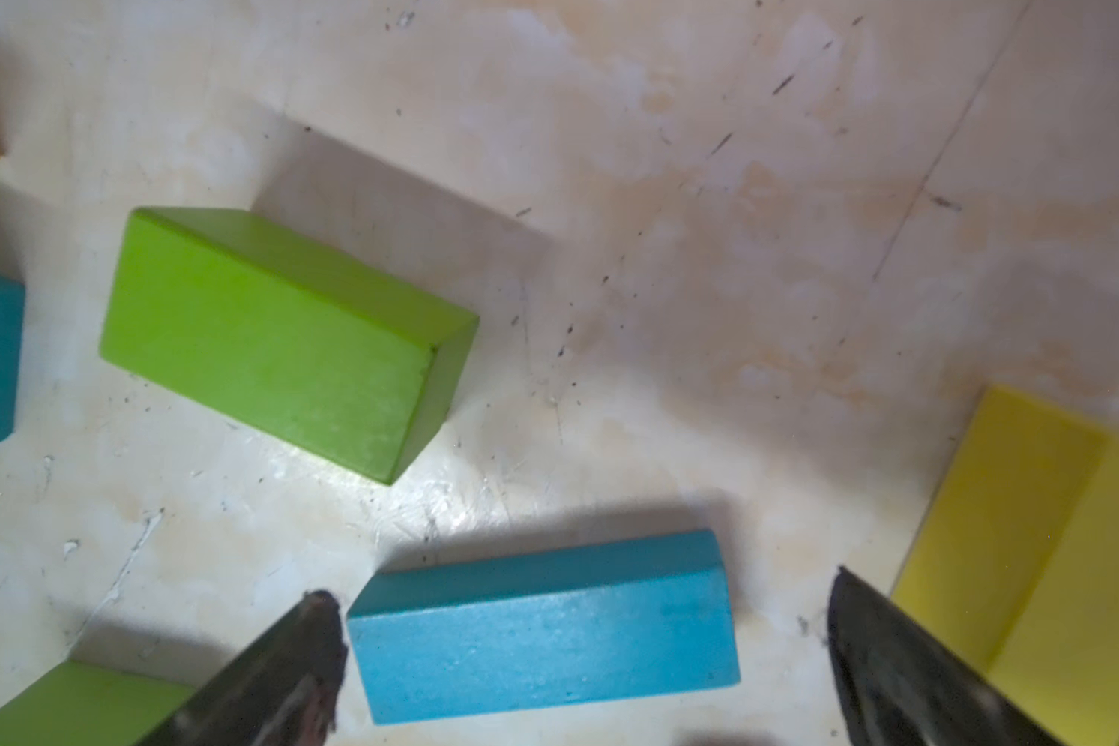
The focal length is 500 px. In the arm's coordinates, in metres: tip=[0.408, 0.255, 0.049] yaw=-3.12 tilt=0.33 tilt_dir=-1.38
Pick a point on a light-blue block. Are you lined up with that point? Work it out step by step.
Light-blue block: pixel (590, 622)
Going straight down, the gripper lands at: (598, 525)
Offset right in the image ≈ -0.001 m
Offset up in the image ≈ -0.016 m
Image right, in the arm's axes = (cos(yaw), sin(yaw)) = (cos(-3.12), sin(-3.12)) = (-1.000, -0.022)
Image up, in the arm's axes = (-sin(yaw), cos(yaw)) = (0.022, -1.000)
Move = offset right × image right + offset up × image up = -0.001 × (-1.000, -0.022) + (-0.016) × (0.022, -1.000) = (0.001, 0.016) m
Goal = tip + move = (0.408, 0.255) + (0.001, 0.016) = (0.409, 0.271) m
Distance to move = √(0.001² + 0.016²) = 0.016 m
Lined up (within 0.02 m)? 0.016 < 0.02, so yes
